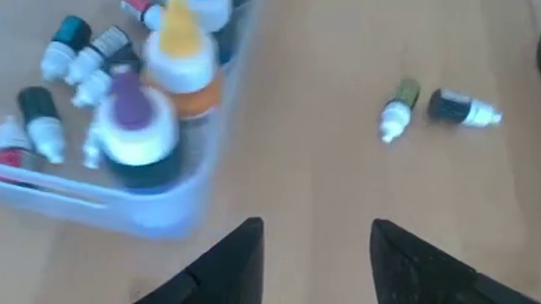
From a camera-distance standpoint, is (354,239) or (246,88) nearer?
(354,239)

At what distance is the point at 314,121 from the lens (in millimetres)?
278

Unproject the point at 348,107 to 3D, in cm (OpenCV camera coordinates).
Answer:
(5.5, -3.1, 28.6)

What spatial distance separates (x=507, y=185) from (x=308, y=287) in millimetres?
156

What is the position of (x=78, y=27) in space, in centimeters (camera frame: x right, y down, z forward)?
(-12.3, -8.0, 26.9)

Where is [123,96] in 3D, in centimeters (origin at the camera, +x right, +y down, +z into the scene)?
(-4.9, -1.8, 13.8)

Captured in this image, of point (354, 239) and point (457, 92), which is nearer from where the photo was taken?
point (354, 239)

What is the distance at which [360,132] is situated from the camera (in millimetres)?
277

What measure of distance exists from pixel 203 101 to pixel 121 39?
0.416 feet

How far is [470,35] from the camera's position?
1.107ft

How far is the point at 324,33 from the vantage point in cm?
32.0

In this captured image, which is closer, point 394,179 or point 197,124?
point 197,124

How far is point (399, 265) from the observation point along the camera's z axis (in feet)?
0.269

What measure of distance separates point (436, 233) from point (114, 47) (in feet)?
0.770

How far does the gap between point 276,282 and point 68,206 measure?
0.391 ft

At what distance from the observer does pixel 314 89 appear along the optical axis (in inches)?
11.48

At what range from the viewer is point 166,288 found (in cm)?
6.9

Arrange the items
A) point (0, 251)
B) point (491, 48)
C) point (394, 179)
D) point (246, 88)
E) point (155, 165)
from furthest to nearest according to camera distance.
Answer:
point (491, 48) > point (246, 88) > point (394, 179) > point (0, 251) > point (155, 165)

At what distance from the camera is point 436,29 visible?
336 mm

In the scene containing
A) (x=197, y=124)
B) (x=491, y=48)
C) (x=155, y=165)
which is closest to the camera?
(x=155, y=165)

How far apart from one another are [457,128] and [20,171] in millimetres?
265

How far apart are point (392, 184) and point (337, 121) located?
57 millimetres

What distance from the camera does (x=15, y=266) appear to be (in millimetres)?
211
